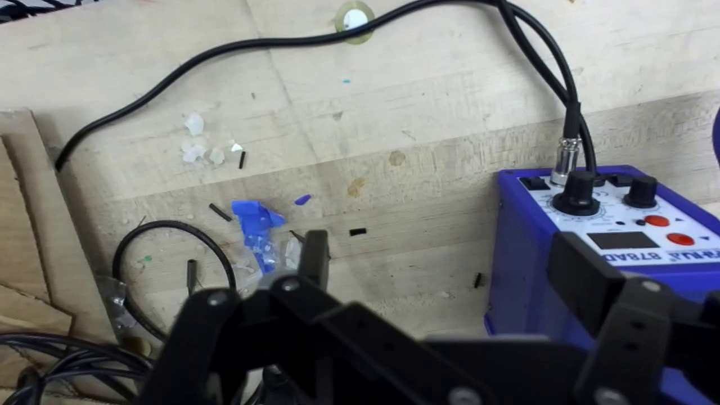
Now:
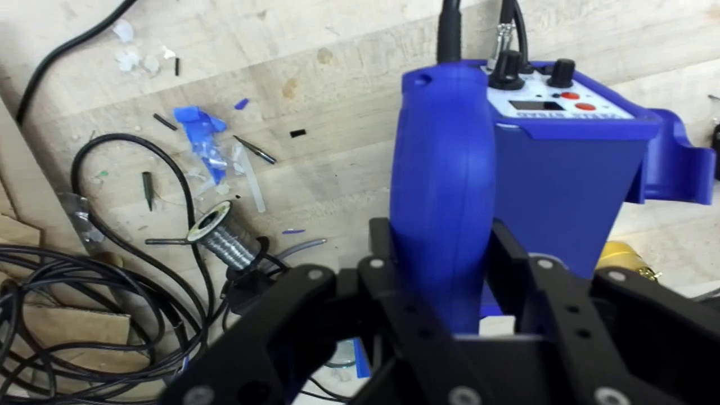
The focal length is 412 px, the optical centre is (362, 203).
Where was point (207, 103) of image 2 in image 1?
[267, 197]
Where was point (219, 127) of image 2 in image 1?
[276, 222]
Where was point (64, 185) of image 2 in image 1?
[104, 267]
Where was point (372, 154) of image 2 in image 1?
[433, 257]
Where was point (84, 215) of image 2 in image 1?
[120, 300]
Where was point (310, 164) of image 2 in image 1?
[366, 263]
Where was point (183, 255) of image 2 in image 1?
hidden
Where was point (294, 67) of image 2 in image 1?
[363, 167]
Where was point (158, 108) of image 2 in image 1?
[216, 198]
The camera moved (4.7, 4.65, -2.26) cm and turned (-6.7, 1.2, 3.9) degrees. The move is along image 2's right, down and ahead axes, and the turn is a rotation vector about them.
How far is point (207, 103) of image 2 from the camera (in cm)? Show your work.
Same point in image 1: (267, 197)
Lens distortion: small
With the camera's turn undone = (267, 197) rotated by (6.7, -1.2, -3.9) degrees = (255, 155)
Shift in y = 155 - 103 = 52 px
Pixels from centre = 155 - 203 = -48 px
Depth = (focal length × move down - pixels from centre × move ahead) / shift = (412 × 4.65 - (-48) × (-2.26)) / 52 = (1915.8 - 108.48) / 52 = 1807.32 / 52 = 34.8 cm
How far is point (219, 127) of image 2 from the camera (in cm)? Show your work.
Same point in image 1: (276, 222)
Lens distortion: small
With the camera's turn undone = (276, 222) rotated by (6.7, -1.2, -3.9) degrees = (267, 180)
Shift in y = 180 - 127 = 53 px
Pixels from centre = 180 - 203 = -23 px
Depth = (focal length × move down - pixels from centre × move ahead) / shift = (412 × 4.65 - (-23) × (-2.26)) / 53 = (1915.8 - 51.98) / 53 = 1863.82 / 53 = 35.2 cm
